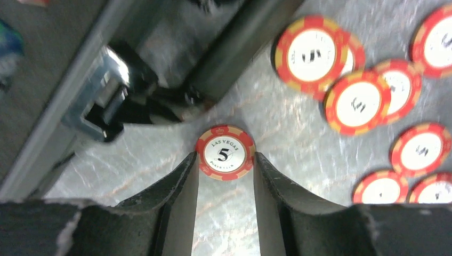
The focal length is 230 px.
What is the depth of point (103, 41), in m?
0.07
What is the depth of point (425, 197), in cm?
17.1
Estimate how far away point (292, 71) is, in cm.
12.9
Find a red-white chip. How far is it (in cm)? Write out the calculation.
Position in the image: (381, 189)
Opposite edges: (356, 187), (408, 187)
Apparent span = 408 - 356 = 52 px
Real span ≈ 3.9 cm
Distance = focal length · real span / apparent span = 230 · 3.9 / 52 = 17.2 cm
